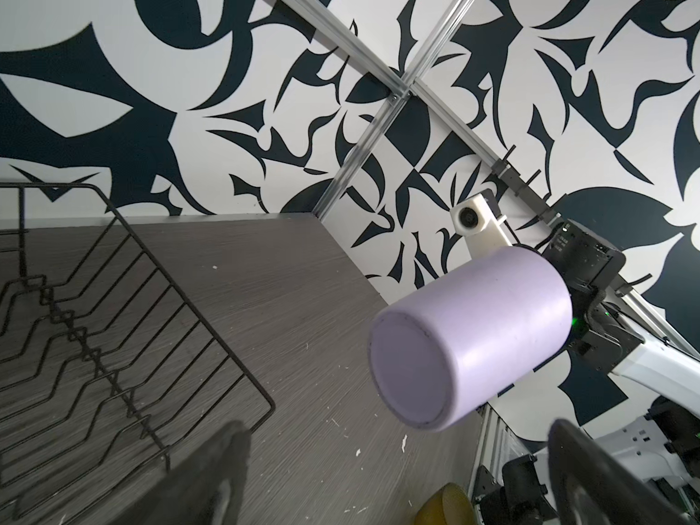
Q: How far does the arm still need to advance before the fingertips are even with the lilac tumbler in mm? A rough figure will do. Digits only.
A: 60
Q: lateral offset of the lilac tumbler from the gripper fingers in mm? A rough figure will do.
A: right: 42
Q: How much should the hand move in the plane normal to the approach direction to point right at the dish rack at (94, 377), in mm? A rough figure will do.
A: left: 328, down: 168
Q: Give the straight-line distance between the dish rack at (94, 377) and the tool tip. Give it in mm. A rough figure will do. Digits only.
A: 413
